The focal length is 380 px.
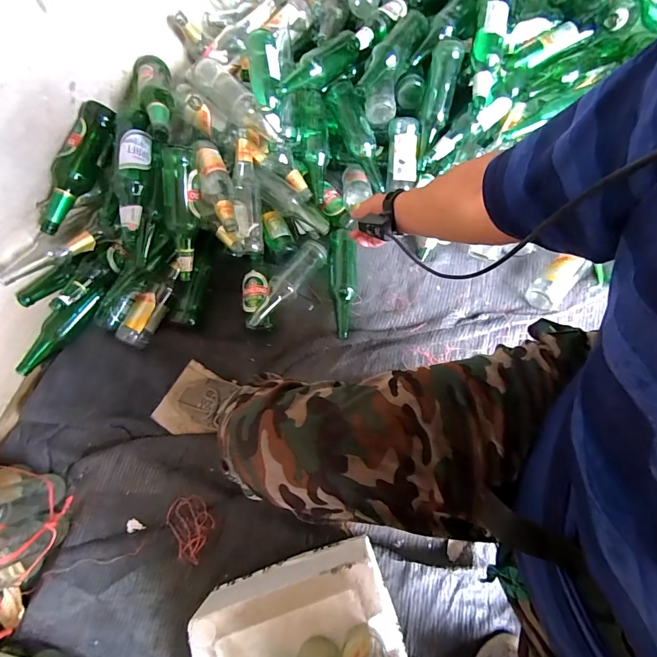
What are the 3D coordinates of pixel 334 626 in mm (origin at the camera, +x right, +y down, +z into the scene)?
(10, 472, 602)

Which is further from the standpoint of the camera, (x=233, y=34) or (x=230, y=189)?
(x=233, y=34)

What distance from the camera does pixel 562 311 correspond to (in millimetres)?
863

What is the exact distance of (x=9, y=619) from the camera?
74.7 centimetres

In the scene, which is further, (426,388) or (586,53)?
(586,53)

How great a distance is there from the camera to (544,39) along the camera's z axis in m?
0.85

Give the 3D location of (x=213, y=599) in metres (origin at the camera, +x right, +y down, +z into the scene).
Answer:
(-0.204, 0.481, 0.673)

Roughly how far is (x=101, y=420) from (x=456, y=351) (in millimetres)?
812

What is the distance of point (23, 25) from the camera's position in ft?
1.97

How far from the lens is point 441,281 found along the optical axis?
0.91 m

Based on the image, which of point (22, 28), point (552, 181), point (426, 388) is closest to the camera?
point (552, 181)

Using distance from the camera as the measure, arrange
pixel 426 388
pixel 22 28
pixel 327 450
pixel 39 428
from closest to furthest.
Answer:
pixel 327 450 < pixel 426 388 < pixel 22 28 < pixel 39 428

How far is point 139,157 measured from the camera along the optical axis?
0.71 m

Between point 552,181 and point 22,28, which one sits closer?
point 552,181

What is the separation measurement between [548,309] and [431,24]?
69.8cm

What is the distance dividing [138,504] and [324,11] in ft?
4.00

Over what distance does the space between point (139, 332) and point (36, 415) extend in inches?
10.99

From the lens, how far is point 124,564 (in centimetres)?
75.2

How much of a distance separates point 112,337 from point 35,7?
596 mm

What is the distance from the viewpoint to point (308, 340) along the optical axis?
0.88 metres

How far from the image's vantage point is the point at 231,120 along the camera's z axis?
0.83m

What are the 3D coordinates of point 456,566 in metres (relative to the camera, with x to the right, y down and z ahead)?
(0.238, 0.442, 0.705)

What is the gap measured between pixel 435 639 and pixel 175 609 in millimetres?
492
